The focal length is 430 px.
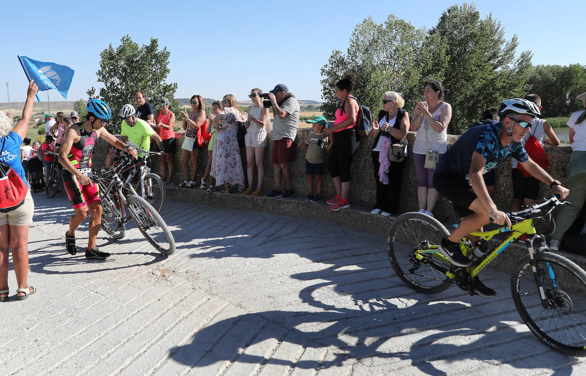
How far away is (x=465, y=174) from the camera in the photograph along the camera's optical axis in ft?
13.0

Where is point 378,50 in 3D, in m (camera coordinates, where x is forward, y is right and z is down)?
(64.08, 12.70, -20.54)

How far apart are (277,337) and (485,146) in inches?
92.2

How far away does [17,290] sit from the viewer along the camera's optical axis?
14.5ft

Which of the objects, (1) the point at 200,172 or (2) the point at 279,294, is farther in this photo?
(1) the point at 200,172

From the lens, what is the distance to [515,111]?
3.50 m

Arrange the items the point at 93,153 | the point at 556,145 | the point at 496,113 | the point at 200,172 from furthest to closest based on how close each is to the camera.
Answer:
the point at 93,153, the point at 200,172, the point at 496,113, the point at 556,145

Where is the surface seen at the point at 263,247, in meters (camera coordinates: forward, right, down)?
(5.93, -0.42, 0.83)

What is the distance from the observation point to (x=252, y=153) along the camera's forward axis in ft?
26.5

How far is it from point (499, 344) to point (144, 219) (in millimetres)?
4294

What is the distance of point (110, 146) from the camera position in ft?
35.4

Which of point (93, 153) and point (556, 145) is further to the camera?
point (93, 153)

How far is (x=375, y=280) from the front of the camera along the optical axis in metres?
4.77

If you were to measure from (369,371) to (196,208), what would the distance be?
6097 millimetres

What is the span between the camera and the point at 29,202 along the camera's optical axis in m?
4.54

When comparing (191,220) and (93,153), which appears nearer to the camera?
(191,220)

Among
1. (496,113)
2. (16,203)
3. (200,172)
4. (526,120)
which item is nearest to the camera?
(526,120)

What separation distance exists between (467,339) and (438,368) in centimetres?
53

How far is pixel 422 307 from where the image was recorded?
4145mm

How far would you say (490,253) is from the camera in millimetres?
3902

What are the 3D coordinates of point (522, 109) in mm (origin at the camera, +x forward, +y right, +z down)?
(3468, 1844, -634)

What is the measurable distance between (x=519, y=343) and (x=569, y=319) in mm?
536

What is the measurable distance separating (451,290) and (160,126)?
7.26m
